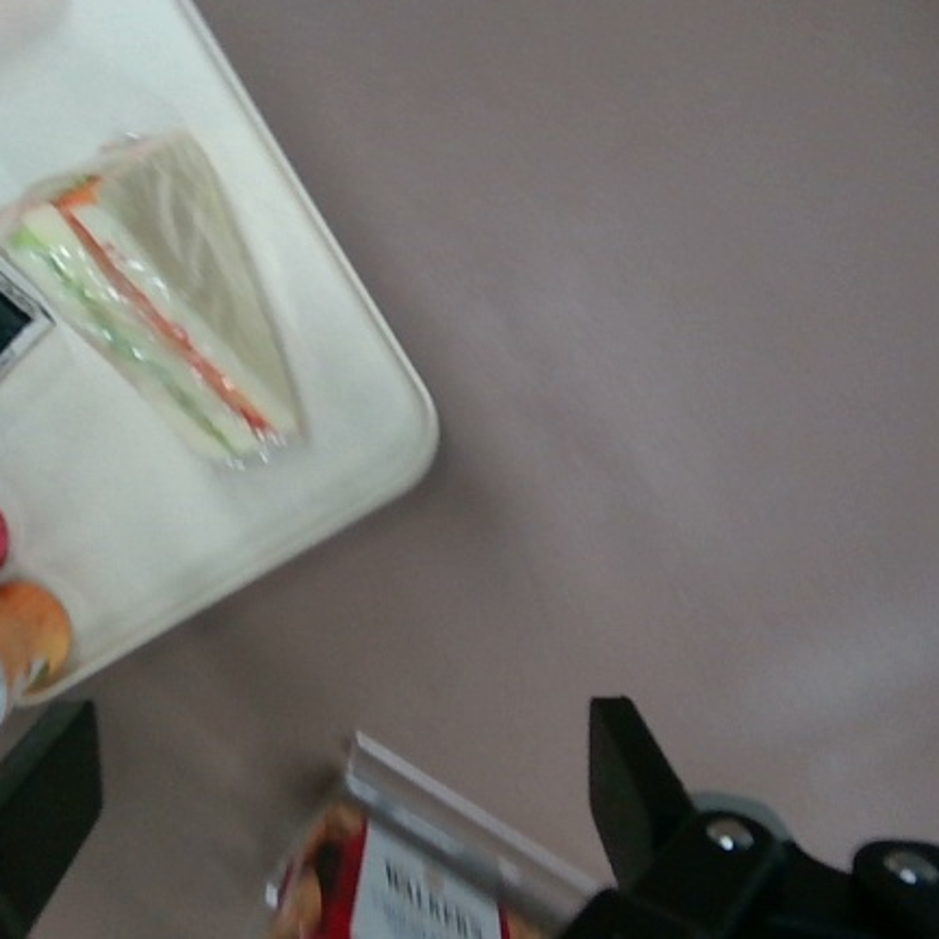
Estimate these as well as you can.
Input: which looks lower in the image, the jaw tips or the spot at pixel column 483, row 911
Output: In the image, the spot at pixel column 483, row 911 appears lower than the jaw tips.
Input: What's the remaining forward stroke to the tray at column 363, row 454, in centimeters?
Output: 24.1 cm from the fingertips.
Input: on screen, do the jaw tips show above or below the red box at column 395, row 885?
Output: The jaw tips appear above the red box at column 395, row 885 in the image.
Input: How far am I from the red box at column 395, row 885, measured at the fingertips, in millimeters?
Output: About 247 mm.
